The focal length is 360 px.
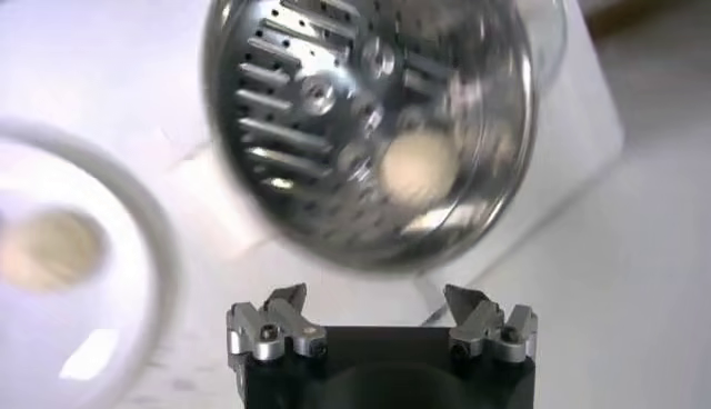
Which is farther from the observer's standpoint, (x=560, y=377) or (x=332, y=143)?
(x=560, y=377)

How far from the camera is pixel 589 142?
677 mm

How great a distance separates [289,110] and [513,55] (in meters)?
0.219

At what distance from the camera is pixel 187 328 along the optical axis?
1.448 feet

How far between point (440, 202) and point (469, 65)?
0.157 meters

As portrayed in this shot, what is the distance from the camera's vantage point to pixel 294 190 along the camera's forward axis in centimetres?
33.9

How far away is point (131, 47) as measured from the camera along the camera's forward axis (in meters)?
0.410

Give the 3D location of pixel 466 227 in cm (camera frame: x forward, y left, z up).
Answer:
(31.8, -9.3, -1.9)

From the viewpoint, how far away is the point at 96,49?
1.306 ft

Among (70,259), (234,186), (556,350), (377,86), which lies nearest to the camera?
(234,186)

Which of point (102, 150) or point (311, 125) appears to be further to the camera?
point (102, 150)

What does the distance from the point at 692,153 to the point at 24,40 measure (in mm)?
943

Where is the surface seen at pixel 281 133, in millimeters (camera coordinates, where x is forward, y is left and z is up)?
(330, 71, 65)

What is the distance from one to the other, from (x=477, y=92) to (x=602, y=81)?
18.04 inches

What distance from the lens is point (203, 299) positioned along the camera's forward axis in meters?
0.447

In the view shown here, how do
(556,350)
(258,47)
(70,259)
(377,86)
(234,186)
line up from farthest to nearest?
(556,350) → (70,259) → (377,86) → (258,47) → (234,186)

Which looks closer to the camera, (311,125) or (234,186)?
(234,186)

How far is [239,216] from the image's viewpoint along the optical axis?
0.268 metres

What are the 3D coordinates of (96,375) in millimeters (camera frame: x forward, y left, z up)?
(399, 292, -187)

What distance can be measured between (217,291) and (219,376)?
10.8 centimetres

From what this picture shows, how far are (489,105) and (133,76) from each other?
39.7 cm

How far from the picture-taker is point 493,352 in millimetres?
150

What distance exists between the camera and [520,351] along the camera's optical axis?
0.144 metres
